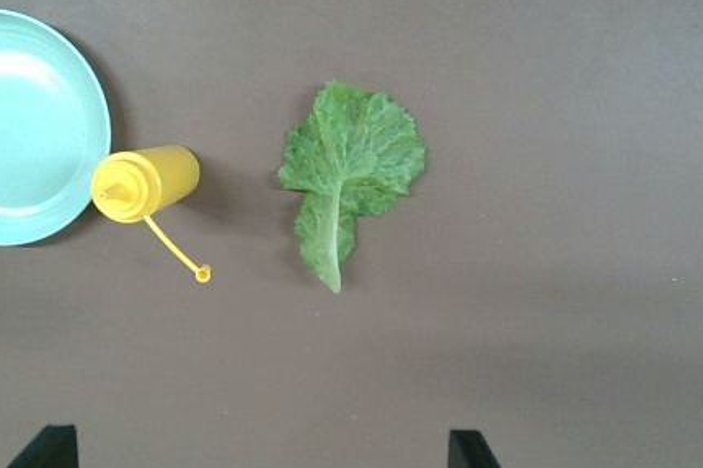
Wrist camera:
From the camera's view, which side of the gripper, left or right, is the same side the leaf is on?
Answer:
right
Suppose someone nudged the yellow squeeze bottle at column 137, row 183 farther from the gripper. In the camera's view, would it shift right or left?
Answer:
left
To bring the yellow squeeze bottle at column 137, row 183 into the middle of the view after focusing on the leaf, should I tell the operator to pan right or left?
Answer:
left
